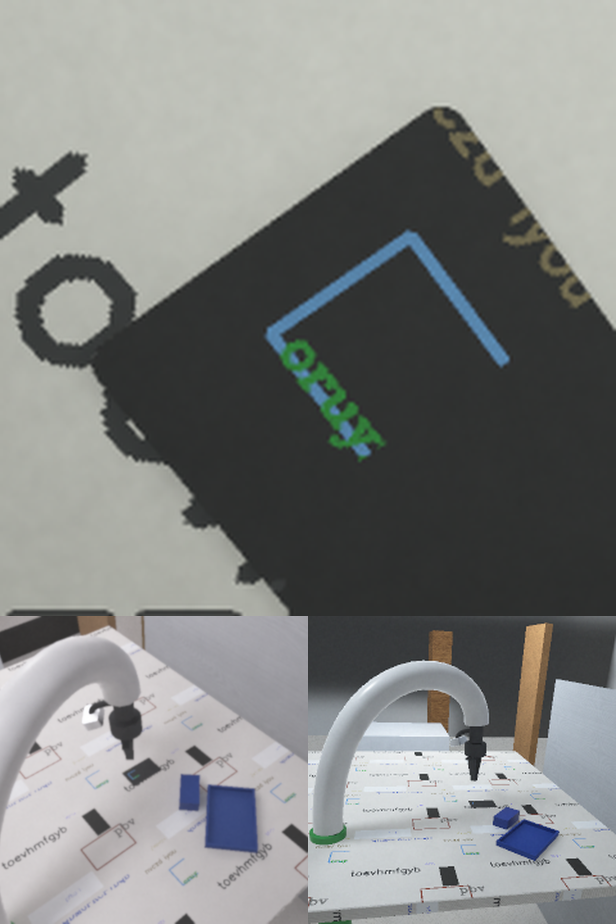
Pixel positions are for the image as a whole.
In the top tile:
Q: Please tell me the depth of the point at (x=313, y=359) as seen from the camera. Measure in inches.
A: approximately 7.9 inches
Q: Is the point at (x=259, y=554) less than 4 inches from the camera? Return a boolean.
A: false
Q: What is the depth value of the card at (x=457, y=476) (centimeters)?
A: approximately 20.5 centimeters
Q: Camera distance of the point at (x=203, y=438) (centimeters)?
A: approximately 20.4 centimeters
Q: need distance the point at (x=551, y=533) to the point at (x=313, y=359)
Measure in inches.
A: approximately 1.5 inches
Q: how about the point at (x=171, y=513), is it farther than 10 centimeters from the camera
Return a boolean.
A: true
